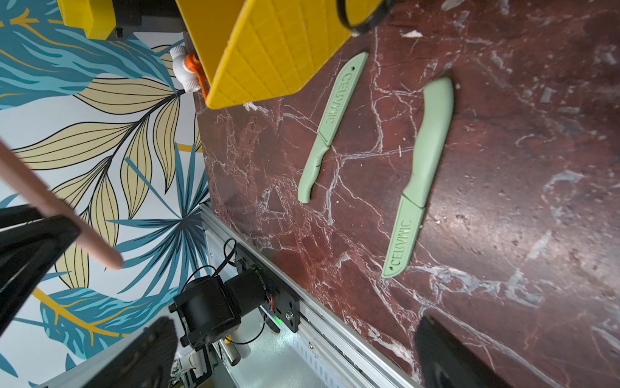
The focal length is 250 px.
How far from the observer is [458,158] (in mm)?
185

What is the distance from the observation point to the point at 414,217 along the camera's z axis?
0.708 ft

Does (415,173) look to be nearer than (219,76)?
No

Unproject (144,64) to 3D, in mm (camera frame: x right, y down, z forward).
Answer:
(-356, -259, 513)

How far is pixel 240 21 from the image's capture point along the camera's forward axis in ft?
0.296

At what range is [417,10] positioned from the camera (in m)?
0.176

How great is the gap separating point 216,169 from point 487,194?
18.56 inches

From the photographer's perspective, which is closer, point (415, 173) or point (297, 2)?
point (297, 2)

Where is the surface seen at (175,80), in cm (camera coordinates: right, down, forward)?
(-31.3, -24.5, 56.2)

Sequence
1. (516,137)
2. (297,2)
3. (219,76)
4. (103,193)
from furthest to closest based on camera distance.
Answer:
(103,193) > (516,137) > (219,76) > (297,2)

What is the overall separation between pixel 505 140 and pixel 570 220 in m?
0.052

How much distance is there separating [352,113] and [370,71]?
0.125 ft

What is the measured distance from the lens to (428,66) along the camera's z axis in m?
0.182

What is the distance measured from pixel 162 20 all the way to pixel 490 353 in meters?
0.506

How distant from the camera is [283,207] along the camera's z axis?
37.1 cm

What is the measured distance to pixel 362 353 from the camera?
1.066 feet

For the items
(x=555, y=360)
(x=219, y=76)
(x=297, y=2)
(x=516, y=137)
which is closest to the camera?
(x=297, y=2)

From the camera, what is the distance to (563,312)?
0.553 ft

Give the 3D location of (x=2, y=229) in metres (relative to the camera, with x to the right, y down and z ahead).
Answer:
(-0.176, 0.019, 0.134)

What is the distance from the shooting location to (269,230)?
16.61 inches

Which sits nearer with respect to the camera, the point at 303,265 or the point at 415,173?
the point at 415,173

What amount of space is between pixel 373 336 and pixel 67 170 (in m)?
0.609

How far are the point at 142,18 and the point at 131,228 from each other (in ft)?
1.453
